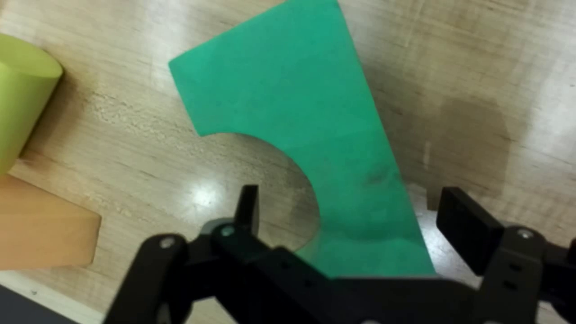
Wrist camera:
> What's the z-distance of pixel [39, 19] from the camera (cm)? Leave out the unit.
20.1
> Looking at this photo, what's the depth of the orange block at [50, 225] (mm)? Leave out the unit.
197
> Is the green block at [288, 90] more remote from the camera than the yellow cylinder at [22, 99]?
no
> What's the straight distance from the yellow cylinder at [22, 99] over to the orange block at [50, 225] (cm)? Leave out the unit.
7.4
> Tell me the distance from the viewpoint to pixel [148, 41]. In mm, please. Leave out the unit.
188
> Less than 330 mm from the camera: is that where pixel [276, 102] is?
yes
